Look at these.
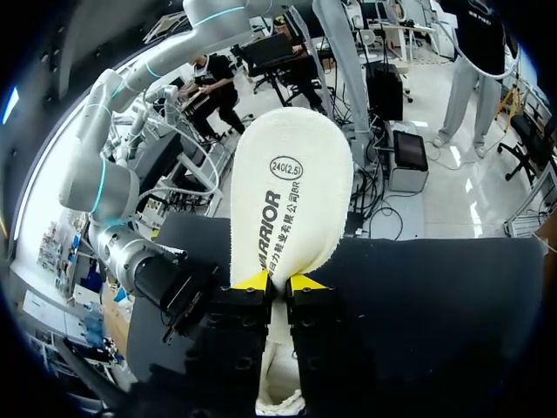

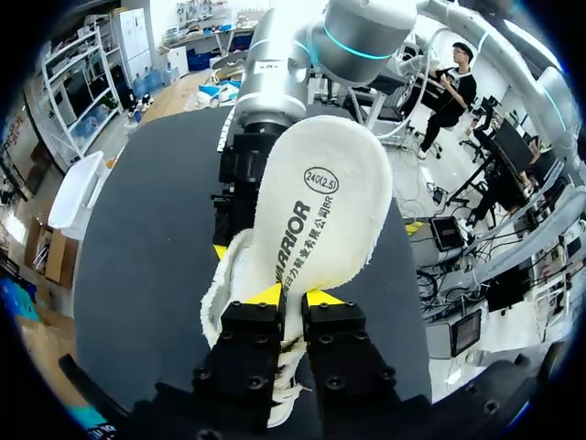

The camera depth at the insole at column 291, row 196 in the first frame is 9 cm.
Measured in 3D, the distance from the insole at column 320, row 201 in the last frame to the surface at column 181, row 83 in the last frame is 172 cm.
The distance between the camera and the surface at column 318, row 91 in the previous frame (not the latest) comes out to 191 cm.
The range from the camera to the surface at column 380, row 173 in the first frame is 100 cm.
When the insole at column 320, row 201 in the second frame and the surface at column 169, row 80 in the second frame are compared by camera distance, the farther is the surface at column 169, row 80 in the second frame.
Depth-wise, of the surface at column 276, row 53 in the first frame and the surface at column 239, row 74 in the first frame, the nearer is the surface at column 276, row 53 in the first frame.
